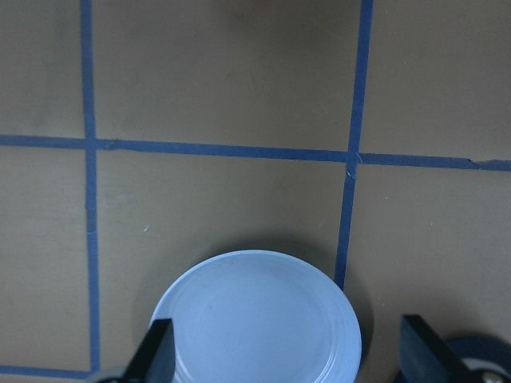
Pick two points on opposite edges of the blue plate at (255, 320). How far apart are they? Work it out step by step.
Actual size ≈ 18.7 cm
Opposite edges: (152, 316), (355, 316)
Size in pixels = 355 − 152 = 203 px
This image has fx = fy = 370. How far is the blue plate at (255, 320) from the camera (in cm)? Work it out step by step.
Depth = focal length × actual size / size in pixels = 370 × 18.7 / 203 = 34.1 cm
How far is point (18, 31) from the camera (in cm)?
31.9
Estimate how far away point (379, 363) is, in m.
0.372
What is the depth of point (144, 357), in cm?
11.6
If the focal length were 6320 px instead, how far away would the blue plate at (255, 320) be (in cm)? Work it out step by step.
Depth = focal length × actual size / size in pixels = 6320 × 18.7 / 203 = 582.2 cm
